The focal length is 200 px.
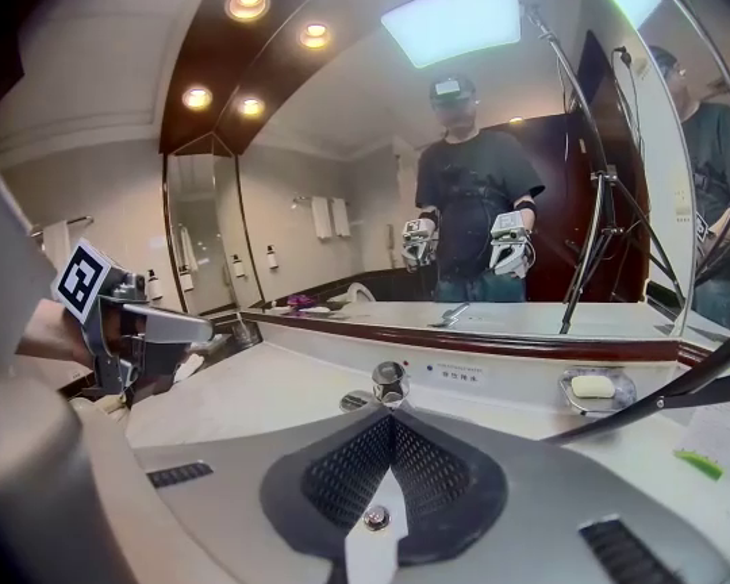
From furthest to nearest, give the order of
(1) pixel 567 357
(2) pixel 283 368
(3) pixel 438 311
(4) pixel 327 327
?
(3) pixel 438 311 > (2) pixel 283 368 > (4) pixel 327 327 > (1) pixel 567 357

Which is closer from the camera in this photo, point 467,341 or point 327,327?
point 467,341

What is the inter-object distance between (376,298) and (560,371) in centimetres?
186.6

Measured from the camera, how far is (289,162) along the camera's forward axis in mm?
1573

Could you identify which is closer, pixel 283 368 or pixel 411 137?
pixel 283 368

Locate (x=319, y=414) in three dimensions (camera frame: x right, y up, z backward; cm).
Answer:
(-9.7, -24.3, -36.9)

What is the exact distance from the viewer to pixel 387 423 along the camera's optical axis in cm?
9.2

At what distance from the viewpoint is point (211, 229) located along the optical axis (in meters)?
1.197

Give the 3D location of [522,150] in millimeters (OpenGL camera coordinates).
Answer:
(601, 582, -576)

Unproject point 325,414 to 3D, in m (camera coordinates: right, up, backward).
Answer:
(-0.085, -0.241, -0.367)

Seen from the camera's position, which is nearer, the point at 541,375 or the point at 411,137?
the point at 541,375

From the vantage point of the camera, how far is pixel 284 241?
5.131 feet

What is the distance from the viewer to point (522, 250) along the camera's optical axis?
0.439 meters

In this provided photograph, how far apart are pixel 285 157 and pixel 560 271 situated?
212.7cm

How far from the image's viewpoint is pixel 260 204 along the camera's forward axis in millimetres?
1417

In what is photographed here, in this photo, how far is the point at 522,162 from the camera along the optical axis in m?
0.571

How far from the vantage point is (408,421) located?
87mm

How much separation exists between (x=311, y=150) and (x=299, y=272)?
1140 millimetres

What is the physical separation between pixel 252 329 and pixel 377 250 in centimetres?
147.2

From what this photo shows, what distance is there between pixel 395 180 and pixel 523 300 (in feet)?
5.244

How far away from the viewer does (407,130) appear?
1651 mm

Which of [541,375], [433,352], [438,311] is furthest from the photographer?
[438,311]

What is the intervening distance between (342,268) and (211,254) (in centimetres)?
112.4
